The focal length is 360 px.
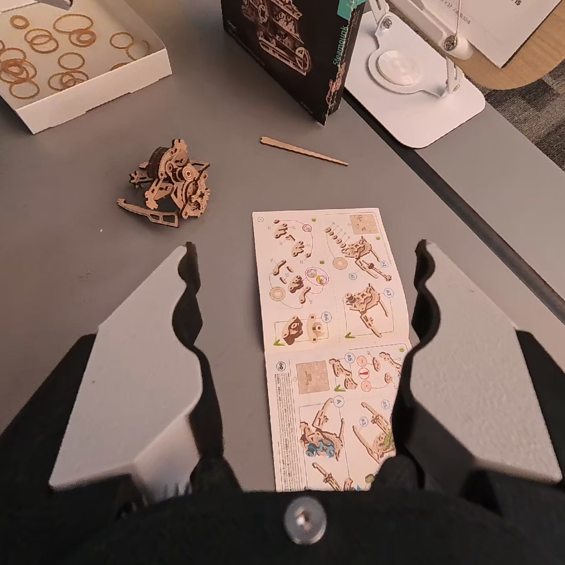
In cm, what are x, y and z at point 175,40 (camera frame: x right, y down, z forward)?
(-13.3, -31.0, 45.9)

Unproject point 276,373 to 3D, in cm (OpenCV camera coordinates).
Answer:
(-0.3, 7.9, 32.3)

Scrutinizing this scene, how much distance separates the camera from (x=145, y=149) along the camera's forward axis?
0.399 m

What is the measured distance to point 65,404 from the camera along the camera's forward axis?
76mm

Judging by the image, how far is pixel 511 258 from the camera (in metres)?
0.385

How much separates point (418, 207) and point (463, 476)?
381 millimetres

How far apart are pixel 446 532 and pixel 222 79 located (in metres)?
0.496

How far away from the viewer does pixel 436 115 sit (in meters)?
0.447

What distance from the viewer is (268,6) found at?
372 mm

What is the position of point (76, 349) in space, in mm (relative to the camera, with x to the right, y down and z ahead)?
(-47, 15, 88)

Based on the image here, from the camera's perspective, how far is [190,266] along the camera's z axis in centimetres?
12.4

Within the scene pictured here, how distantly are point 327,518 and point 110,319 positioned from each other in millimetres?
71

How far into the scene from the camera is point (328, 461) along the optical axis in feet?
0.996

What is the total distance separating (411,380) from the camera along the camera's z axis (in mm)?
74

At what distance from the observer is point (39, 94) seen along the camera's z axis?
0.410m
